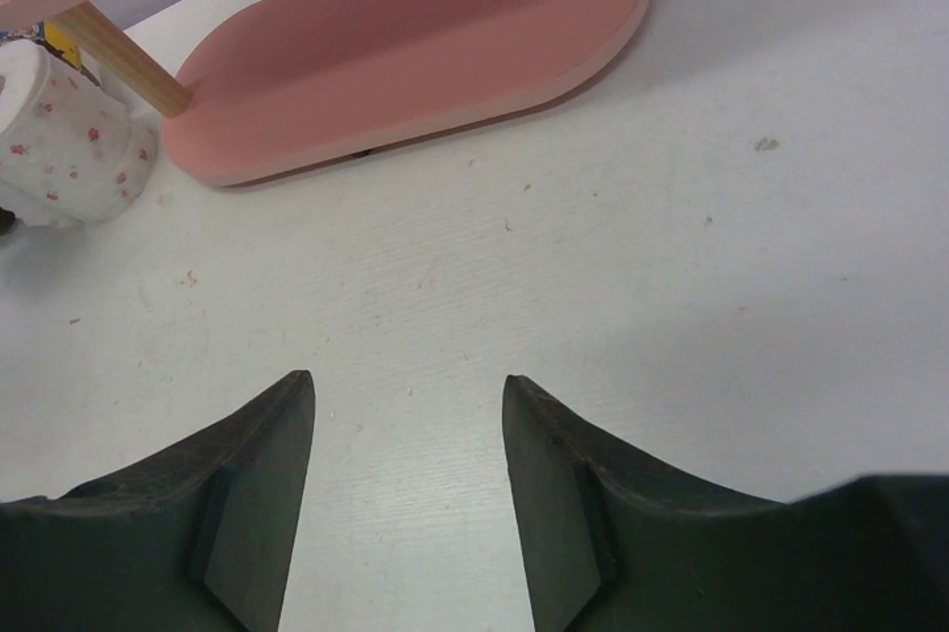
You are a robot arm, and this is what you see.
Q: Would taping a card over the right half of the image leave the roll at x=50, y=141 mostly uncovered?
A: Yes
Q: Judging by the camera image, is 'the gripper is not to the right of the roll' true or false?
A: False
